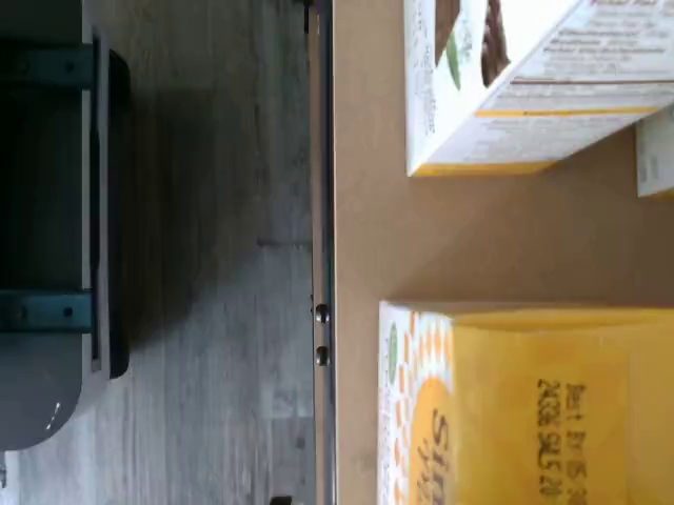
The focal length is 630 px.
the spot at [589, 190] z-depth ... 26 cm
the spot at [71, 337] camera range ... 63 cm
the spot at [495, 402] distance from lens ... 12 cm
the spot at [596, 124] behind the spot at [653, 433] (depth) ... 6 cm
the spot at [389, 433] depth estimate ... 20 cm
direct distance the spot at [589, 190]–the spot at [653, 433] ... 16 cm
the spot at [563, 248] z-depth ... 26 cm
